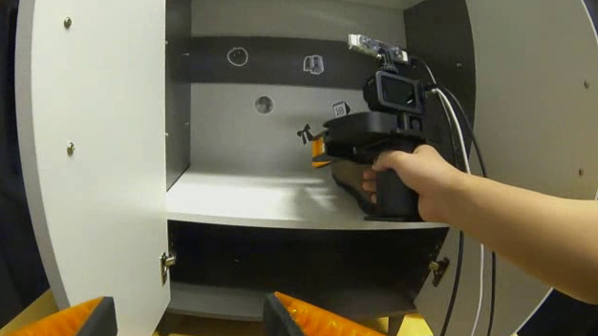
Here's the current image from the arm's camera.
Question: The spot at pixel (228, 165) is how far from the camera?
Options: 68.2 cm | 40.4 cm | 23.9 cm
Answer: 68.2 cm

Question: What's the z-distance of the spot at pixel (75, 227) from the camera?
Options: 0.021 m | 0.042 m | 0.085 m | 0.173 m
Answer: 0.173 m

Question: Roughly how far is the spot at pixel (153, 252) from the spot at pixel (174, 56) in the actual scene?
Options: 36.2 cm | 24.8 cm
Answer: 36.2 cm

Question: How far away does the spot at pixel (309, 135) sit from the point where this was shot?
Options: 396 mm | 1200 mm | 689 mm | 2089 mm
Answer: 689 mm

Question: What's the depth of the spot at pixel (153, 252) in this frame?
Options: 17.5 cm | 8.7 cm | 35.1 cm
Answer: 35.1 cm

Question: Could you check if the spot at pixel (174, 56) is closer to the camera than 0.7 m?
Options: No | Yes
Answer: Yes

